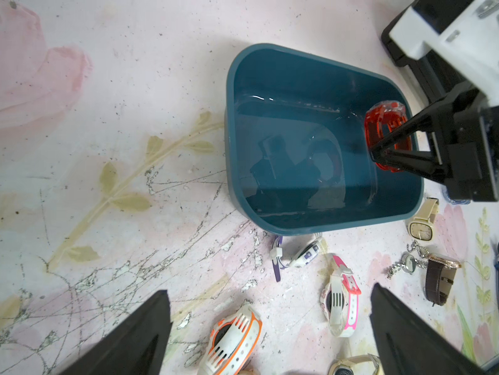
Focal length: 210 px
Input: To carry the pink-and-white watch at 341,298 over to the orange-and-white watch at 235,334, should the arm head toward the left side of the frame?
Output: Yes
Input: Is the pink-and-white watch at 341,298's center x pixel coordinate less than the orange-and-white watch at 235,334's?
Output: No
